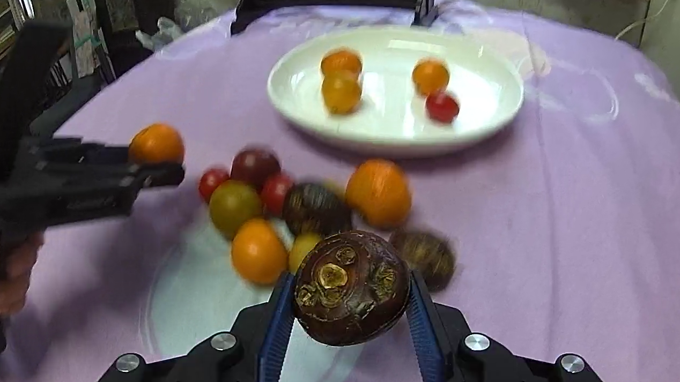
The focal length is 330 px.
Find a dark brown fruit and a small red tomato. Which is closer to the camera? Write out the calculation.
Dark brown fruit: pixel (350, 294), depth ≈ 10.4 cm
Small red tomato: pixel (443, 107), depth ≈ 27.1 cm
Compare the depths: 10.4 < 27.1
Answer: dark brown fruit
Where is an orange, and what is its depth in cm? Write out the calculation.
Location: (377, 187)
Edge pixels: (356, 169), (406, 218)
Size in pixels = sqrt((406 - 356)^2 + (218 - 169)^2) = 70 px
Physical size ≈ 4.4 cm
Depth = focal length * physical size / size in pixels = 330 * 4.4 / 70 = 20.7 cm
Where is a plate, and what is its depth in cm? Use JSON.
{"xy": [390, 122], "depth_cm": 29.3}
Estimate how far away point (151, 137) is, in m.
0.203
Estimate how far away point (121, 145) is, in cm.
20.9
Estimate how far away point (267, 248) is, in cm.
18.5
